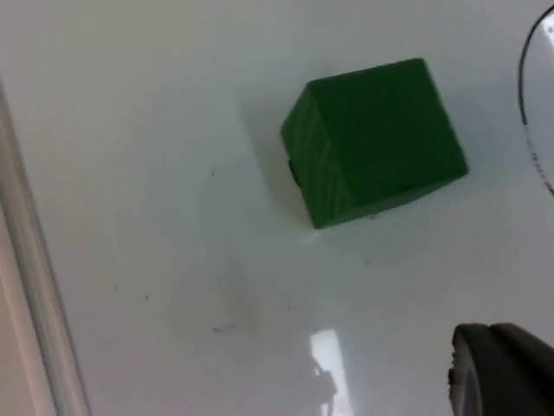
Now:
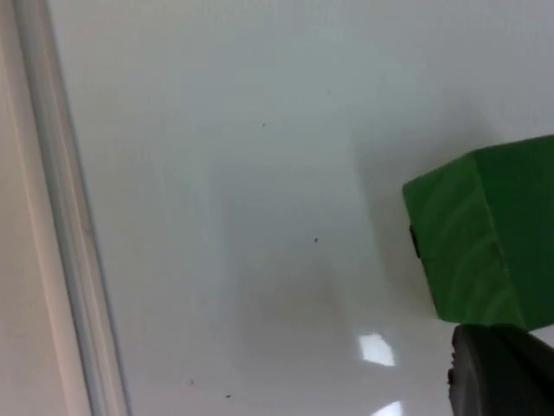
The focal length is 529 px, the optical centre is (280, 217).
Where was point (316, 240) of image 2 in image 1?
[212, 174]
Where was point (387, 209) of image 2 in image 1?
[268, 149]
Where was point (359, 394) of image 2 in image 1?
[255, 293]
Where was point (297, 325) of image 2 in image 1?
[201, 243]
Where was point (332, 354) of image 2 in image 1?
[231, 264]
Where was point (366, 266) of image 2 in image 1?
[255, 194]
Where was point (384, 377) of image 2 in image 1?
[275, 278]
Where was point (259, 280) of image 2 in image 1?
[166, 210]
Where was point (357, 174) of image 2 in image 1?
[242, 124]
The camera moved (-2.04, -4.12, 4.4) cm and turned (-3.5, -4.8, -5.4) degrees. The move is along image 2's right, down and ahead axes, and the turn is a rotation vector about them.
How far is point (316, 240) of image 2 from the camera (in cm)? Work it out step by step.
Match in image 1: (212, 174)
Lens distortion: small
With the camera's turn undone = (212, 174) rotated by (3.5, 4.8, 5.4) degrees = (262, 138)
Disparity in y = 138 - 240 = -102 px
Pixels from centre = 138 - 217 = -79 px
Depth = (focal length * move down - pixels from centre * move ahead) / disparity = (529 * (-4.12) - (-79) * 4.4) / (-102) = (-2179.48 - (-347.6)) / (-102) = -1831.88 / (-102) = 18.0 cm
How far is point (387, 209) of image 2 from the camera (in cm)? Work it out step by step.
Match in image 1: (268, 149)
Lens distortion: small
With the camera's turn undone = (268, 149) rotated by (3.5, 4.8, 5.4) degrees = (320, 117)
Disparity in y = 117 - 209 = -92 px
Pixels from centre = 117 - 217 = -100 px
Depth = (focal length * move down - pixels from centre * move ahead) / disparity = (529 * (-4.12) - (-100) * 4.4) / (-92) = (-2179.48 - (-440)) / (-92) = -1739.48 / (-92) = 18.9 cm
